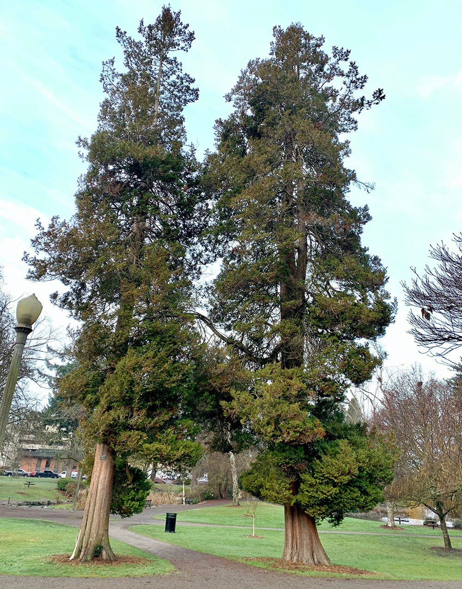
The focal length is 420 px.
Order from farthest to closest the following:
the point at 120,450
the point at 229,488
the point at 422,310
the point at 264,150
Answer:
the point at 229,488 → the point at 264,150 → the point at 120,450 → the point at 422,310

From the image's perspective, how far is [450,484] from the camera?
54.1 ft

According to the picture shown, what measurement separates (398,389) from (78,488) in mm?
19593

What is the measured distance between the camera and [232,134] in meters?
17.6

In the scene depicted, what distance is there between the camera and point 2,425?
4543 mm

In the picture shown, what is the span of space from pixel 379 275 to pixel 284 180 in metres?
4.62

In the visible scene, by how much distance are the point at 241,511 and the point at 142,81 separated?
97.0 ft

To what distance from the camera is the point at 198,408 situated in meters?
13.1

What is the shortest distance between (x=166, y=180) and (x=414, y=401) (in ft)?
52.4

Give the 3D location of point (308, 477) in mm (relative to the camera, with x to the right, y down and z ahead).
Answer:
(2126, 5010, 11359)

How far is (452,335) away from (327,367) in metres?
4.60

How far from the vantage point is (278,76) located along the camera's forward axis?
655 inches

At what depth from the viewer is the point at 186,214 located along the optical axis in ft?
50.9

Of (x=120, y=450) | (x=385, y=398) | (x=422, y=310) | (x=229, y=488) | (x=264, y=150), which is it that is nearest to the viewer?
(x=422, y=310)

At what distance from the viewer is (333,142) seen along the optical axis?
16.0 m

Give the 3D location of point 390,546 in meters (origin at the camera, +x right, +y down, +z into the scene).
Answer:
(7.40, 11.70, 19.33)

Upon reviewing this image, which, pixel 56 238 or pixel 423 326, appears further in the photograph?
pixel 56 238

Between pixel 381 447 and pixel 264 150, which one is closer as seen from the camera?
pixel 381 447

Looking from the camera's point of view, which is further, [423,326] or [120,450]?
[120,450]

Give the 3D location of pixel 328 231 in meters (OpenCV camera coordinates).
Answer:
(3.47, -2.23, 14.79)

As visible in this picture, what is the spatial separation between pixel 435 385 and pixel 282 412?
1467 cm

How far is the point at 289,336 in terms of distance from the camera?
42.4ft

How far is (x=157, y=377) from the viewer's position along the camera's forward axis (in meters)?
11.4
